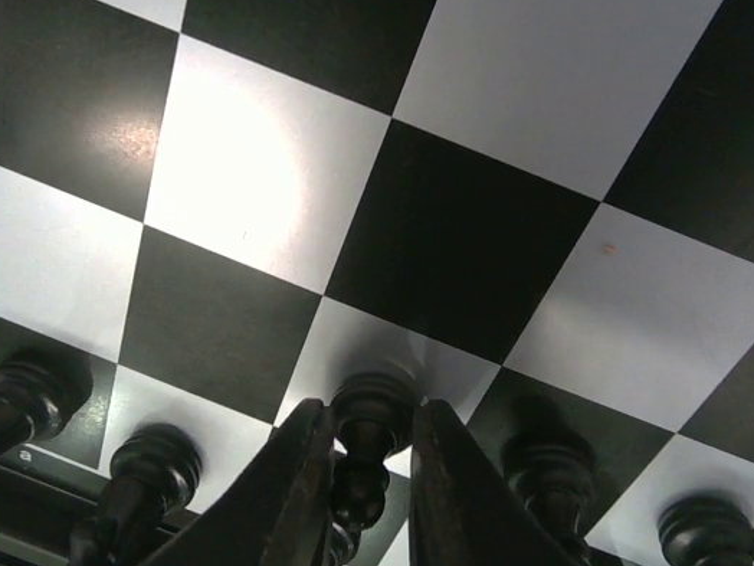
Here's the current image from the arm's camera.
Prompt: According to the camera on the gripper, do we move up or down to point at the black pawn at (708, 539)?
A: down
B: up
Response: A: down

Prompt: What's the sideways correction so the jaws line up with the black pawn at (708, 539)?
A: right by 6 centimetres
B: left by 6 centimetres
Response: A: right by 6 centimetres

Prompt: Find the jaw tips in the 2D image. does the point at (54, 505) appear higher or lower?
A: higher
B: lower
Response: B: lower

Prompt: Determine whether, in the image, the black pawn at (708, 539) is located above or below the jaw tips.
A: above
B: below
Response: B: below

